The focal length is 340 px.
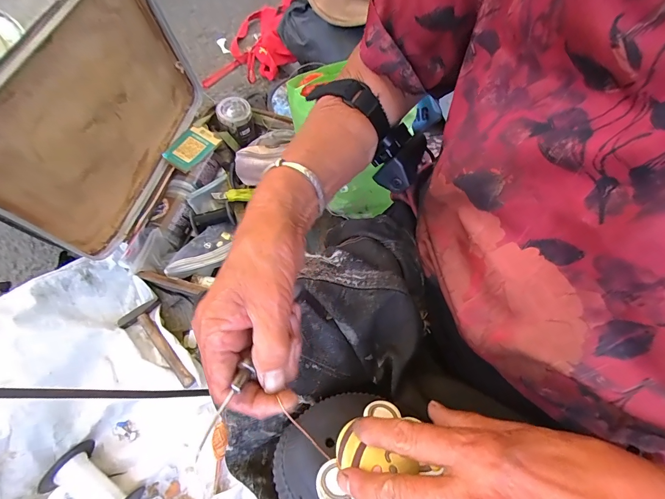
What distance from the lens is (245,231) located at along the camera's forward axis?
0.217 m

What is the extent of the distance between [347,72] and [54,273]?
809 mm

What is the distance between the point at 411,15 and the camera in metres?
0.266

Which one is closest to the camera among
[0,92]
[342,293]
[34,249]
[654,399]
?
[654,399]

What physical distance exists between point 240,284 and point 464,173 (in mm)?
162

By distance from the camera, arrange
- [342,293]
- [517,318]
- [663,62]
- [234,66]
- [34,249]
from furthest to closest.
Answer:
[234,66]
[34,249]
[342,293]
[517,318]
[663,62]

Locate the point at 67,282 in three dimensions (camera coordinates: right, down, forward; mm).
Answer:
(-601, 75, 770)

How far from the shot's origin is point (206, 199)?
0.841 metres

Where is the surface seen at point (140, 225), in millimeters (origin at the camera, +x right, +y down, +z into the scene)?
(-428, -52, 756)

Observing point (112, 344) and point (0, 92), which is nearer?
point (0, 92)

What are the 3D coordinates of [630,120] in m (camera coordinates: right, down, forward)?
(0.127, -0.055, 0.144)

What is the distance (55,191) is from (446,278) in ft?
2.446

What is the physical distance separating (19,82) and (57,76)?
0.270 feet

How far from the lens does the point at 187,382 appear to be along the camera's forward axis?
2.279 feet

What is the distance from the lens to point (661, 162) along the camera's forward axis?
0.137 m

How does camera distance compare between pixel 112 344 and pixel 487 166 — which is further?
pixel 112 344

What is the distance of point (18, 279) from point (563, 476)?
1.163m

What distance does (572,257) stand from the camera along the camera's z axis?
19.1 cm

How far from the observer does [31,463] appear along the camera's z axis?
65.9 centimetres

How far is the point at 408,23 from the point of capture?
0.271 meters

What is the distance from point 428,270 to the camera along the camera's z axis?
325mm

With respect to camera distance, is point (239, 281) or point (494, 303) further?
point (494, 303)

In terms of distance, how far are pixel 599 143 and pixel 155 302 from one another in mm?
842
